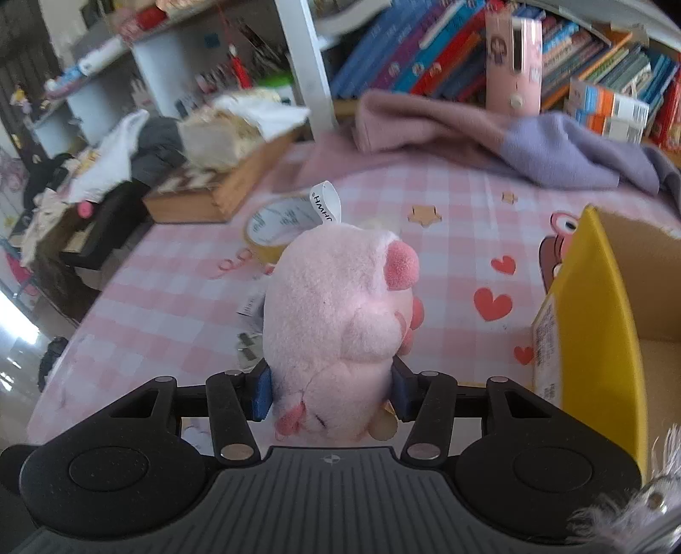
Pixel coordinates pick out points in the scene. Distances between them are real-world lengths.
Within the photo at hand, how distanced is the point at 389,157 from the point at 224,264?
247 millimetres

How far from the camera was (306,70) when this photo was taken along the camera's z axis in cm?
39.9

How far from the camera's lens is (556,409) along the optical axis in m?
0.06

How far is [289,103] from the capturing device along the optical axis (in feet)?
1.68

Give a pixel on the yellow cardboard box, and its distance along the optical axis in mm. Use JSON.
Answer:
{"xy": [596, 324], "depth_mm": 109}

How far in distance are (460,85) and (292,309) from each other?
19.58 inches

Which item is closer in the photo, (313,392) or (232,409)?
(232,409)

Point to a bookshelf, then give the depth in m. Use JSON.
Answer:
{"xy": [425, 56], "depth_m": 0.393}

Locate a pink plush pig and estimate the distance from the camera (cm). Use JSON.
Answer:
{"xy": [341, 324], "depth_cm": 10.8}

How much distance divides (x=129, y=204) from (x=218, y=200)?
0.28 meters

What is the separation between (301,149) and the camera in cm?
47.7

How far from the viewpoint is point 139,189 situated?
1.662ft

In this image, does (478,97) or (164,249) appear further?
(478,97)

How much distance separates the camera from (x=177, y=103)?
0.62m

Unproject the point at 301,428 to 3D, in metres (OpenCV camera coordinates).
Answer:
(-0.011, 0.055, 0.112)

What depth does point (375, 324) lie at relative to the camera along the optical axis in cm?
10.7

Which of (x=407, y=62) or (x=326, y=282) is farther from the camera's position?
(x=407, y=62)

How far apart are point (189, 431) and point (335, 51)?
56.7 centimetres

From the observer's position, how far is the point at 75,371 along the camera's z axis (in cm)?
27.6

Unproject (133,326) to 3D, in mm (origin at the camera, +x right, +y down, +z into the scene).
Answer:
(-217, 46, 302)
